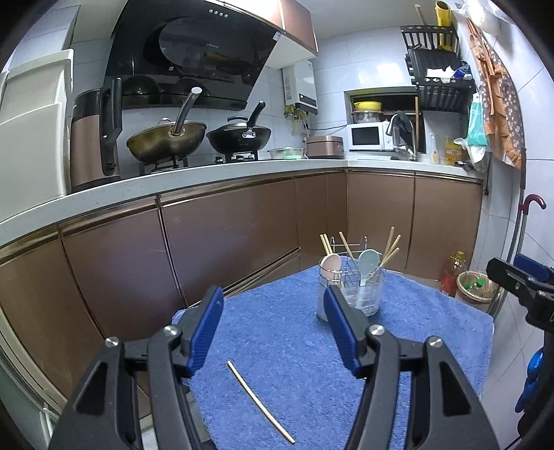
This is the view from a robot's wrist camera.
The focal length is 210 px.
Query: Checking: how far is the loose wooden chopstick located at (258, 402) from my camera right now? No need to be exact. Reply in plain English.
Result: The loose wooden chopstick located at (258, 402) sits 25 cm from the camera.
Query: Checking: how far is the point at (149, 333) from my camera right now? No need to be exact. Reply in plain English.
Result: The point at (149, 333) sits 46 cm from the camera.
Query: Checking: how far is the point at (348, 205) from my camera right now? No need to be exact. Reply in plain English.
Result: The point at (348, 205) sits 135 cm from the camera.
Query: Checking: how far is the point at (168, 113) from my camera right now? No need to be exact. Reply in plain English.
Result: The point at (168, 113) sits 90 cm from the camera.
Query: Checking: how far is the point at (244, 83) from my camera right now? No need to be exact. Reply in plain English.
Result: The point at (244, 83) sits 103 cm from the camera.
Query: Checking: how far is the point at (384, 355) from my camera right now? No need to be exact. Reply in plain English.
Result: The point at (384, 355) sits 6 cm from the camera.
